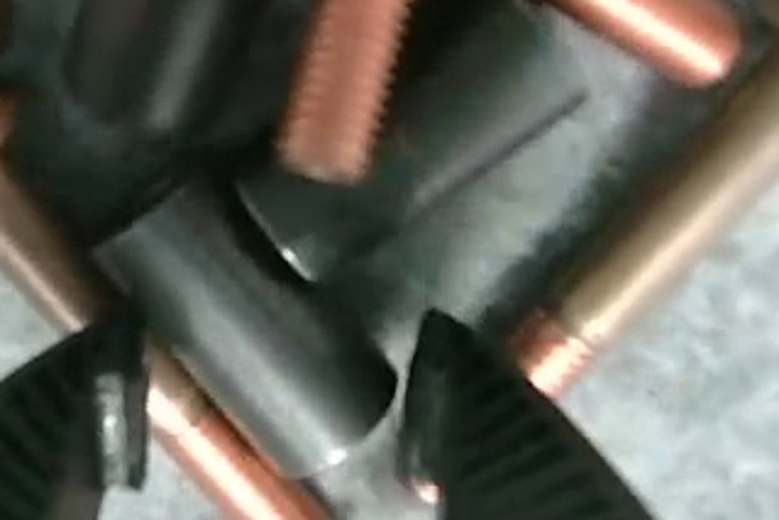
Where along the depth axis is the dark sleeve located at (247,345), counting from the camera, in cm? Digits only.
11.2

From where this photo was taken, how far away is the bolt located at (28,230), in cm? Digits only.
11.6

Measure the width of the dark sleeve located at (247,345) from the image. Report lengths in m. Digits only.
0.015

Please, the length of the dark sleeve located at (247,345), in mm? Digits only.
33

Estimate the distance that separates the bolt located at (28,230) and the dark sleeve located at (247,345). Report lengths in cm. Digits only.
2.6

